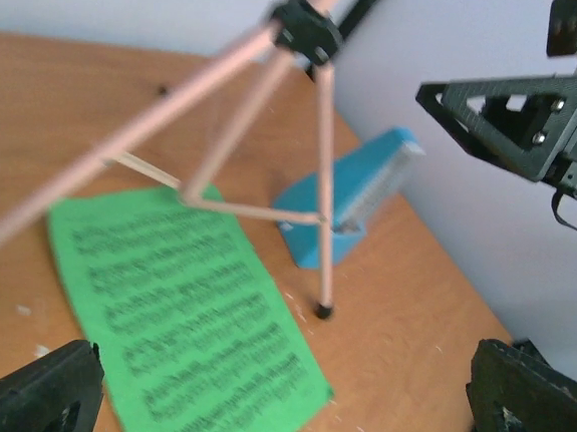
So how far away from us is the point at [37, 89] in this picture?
16.9 in
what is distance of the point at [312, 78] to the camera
35.4 in
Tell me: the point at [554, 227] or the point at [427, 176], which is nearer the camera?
the point at [554, 227]
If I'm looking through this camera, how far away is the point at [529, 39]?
26.6 in
